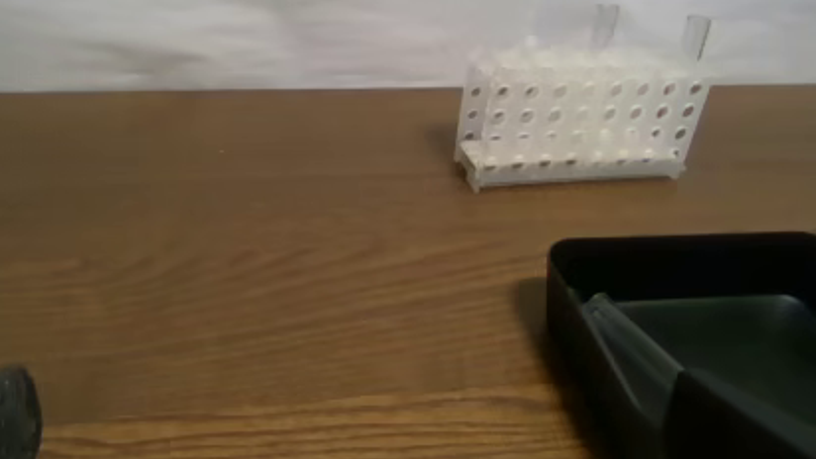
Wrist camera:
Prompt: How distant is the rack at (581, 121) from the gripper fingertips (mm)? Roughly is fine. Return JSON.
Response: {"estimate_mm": 426}

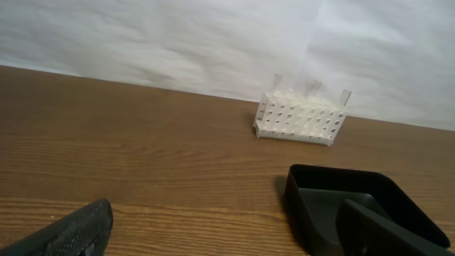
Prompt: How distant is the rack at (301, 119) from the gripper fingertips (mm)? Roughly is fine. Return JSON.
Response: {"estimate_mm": 418}

